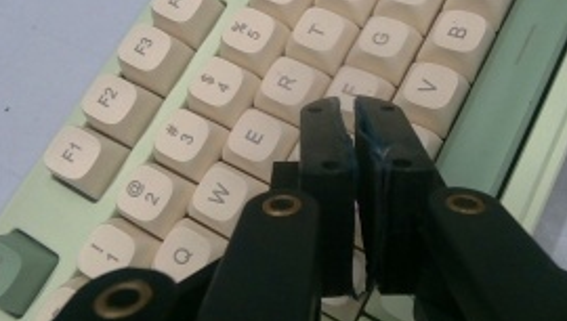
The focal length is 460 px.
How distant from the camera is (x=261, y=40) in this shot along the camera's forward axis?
0.138m

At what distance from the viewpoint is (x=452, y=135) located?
11.8 centimetres

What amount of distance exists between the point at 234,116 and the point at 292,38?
1.15 inches

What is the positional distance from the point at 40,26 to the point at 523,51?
20.7 centimetres

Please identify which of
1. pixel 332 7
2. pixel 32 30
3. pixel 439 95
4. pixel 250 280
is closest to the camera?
pixel 250 280

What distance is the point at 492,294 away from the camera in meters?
0.055

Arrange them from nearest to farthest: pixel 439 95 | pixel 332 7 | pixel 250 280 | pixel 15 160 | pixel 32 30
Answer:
1. pixel 250 280
2. pixel 439 95
3. pixel 332 7
4. pixel 15 160
5. pixel 32 30

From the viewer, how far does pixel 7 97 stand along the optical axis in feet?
0.691

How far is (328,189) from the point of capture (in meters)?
0.082

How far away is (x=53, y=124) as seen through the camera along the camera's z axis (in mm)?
197

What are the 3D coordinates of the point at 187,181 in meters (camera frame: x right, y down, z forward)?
(-0.027, 0.006, 0.133)

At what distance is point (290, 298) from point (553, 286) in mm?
34

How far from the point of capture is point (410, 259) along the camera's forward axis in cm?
8.4

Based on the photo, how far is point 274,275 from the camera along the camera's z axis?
62 millimetres

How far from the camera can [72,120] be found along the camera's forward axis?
147 millimetres

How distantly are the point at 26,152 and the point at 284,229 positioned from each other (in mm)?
164

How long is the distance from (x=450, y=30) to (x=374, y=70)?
0.024 metres

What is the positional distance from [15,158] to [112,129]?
82 millimetres

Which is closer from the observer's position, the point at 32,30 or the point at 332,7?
the point at 332,7

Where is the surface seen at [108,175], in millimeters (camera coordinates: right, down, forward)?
(-52, 4, 140)

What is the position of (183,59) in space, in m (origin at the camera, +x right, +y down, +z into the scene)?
(-0.031, -0.032, 0.147)

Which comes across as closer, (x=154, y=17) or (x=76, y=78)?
(x=154, y=17)

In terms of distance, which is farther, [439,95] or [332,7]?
[332,7]
